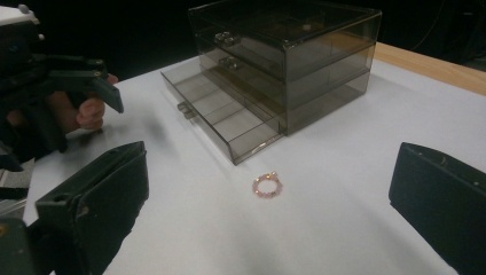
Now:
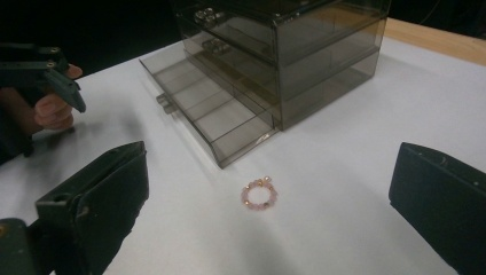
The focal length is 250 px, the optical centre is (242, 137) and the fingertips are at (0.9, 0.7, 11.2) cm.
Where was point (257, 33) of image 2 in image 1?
[267, 53]
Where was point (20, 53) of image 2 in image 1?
[74, 63]
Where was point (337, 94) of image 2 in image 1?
[334, 107]
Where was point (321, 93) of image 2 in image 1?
[320, 105]
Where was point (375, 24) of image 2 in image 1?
[367, 49]
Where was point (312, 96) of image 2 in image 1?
[312, 108]
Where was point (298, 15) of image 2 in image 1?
[302, 41]
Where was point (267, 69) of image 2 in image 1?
[275, 83]
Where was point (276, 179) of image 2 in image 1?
[282, 174]
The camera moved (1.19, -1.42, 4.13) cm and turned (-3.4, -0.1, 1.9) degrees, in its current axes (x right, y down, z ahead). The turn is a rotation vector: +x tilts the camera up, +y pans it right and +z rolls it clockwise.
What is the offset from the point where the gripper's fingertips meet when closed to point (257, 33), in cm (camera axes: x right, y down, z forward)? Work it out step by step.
In image 1: (267, 53)
Lens distortion: small
With the camera's turn undone = (267, 53) rotated by (3.4, 0.1, -1.9) degrees = (265, 35)
Disparity in x = 265 − 257 = 8 px, too small to triangulate
Depth by eye ≈ 20.0 cm
Right of the camera = (x − centre x) × depth / focal length = (257 − 242) × 20.0 / 250 = 1.2 cm
Down from the camera = (y − centre y) × depth / focal length = (33 − 137) × 20.0 / 250 = -8.3 cm
From the fingertips = (right, down, depth) − fingertips = (1.2, -8.3, 20.0) − (0.9, 0.7, 11.2) = (0.3, -9.0, 8.8) cm
If I closed now, would that point be between the fingertips? no
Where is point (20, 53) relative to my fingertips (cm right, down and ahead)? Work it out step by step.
In image 1: (74, 63)
Lens distortion: small
With the camera's turn undone = (74, 63) rotated by (3.4, 0.1, -1.9) degrees = (69, 52)
Disparity in x = 69 − 20 = 49 px
Pixels from centre = 69 − 242 = -173 px
Depth = (focal length × move right − pixels from centre × move ahead) / disparity = (250 × 1.19 − (-173) × 4.13) / 49 = (297.5 − (-714.49)) / 49 = 1011.99 / 49 = 20.7 cm
Right of the camera ≈ -18.6 cm
Down from the camera ≈ -7.0 cm
From the fingertips = (right, down, depth) − fingertips = (-18.6, -7.0, 20.7) − (0.9, 0.7, 11.2) = (-19.5, -7.7, 9.5) cm
If I closed now, would that point be between the fingertips? no
